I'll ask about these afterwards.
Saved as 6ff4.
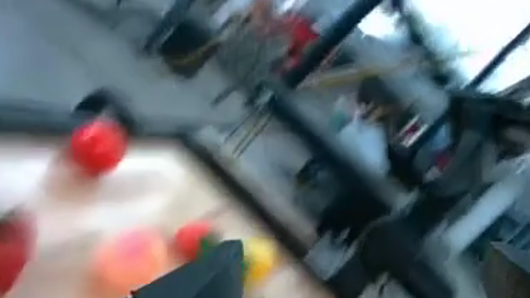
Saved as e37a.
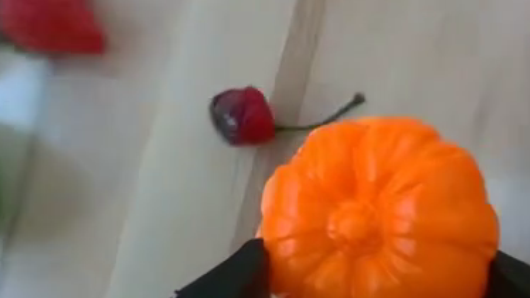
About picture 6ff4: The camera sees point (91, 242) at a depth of forty-one centimetres.
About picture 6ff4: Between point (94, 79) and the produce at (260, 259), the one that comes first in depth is the produce at (260, 259).
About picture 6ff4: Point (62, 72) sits two hundred seventy-one centimetres from the camera.
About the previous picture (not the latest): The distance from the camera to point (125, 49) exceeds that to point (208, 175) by two hundred eighty-seven centimetres.
